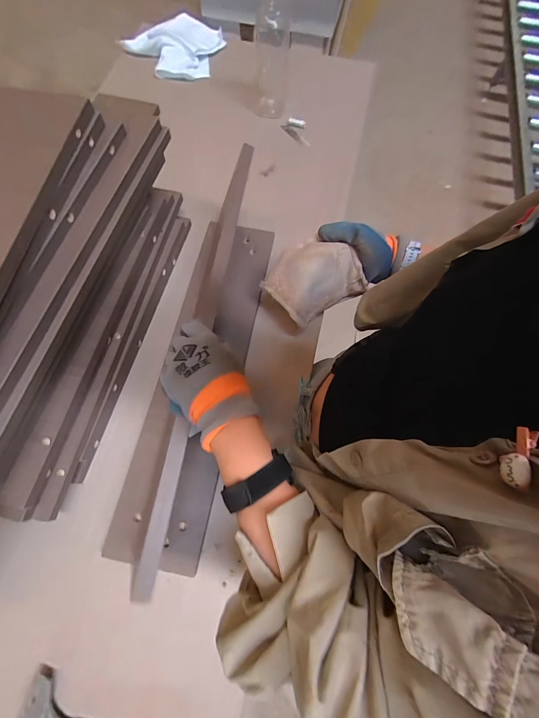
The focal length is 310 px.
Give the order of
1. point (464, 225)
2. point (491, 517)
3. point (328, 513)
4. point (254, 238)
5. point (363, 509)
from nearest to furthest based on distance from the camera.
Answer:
point (491, 517) → point (363, 509) → point (328, 513) → point (254, 238) → point (464, 225)

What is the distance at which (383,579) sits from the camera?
17.2cm

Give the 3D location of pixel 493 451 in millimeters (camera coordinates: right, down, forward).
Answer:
(122, 50, 169)

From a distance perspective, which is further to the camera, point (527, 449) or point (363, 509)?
point (363, 509)

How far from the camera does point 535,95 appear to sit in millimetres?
1673

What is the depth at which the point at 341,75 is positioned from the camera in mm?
816

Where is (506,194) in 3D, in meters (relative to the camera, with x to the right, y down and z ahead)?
(1.394, -0.964, 1.829)

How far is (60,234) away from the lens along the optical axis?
393 mm

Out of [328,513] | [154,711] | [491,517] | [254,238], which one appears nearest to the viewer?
[491,517]

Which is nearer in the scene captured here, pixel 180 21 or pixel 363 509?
pixel 363 509

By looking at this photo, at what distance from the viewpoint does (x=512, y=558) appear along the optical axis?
0.460 ft

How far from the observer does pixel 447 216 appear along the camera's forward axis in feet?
6.281

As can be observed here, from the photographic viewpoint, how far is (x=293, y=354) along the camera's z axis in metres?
0.567

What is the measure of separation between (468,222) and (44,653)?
2.470m

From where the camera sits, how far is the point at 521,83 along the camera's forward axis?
5.925 ft

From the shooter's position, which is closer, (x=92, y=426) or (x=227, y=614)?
(x=227, y=614)

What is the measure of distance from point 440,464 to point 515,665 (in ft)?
0.271

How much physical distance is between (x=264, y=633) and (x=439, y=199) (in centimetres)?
228.7

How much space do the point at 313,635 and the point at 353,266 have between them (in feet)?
1.437

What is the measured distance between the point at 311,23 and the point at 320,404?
1.725m

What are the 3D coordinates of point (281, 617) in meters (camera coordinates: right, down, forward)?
(0.008, 0.178, 0.214)

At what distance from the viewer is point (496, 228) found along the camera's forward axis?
0.299 m

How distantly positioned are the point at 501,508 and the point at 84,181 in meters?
0.542
